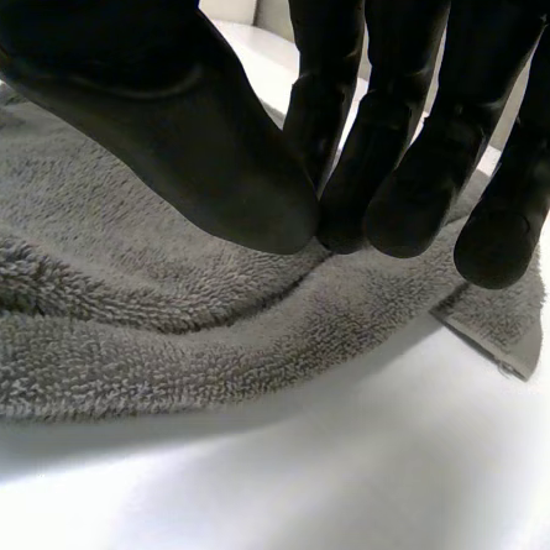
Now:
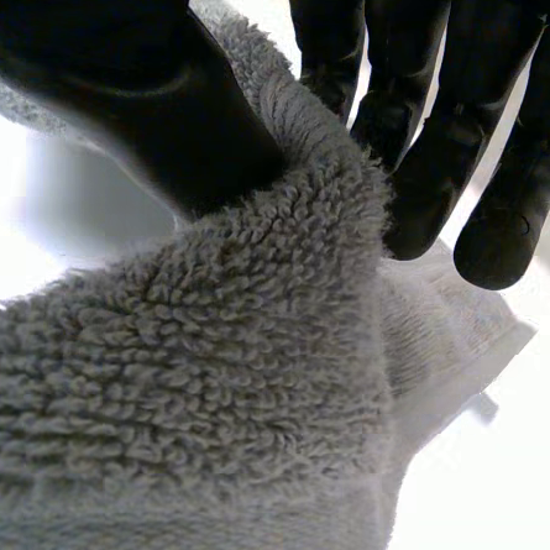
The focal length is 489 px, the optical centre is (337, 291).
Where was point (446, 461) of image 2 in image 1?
out of view
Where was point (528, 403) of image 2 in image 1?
out of view
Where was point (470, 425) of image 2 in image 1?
out of view
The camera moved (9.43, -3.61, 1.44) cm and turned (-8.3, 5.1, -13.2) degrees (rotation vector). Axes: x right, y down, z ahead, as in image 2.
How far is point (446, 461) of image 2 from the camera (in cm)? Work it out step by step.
In image 1: out of view, so can't triangulate
Estimated depth ≈ 28.8 cm
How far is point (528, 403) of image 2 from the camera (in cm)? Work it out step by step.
In image 1: out of view, so can't triangulate
Estimated depth ≈ 37.2 cm
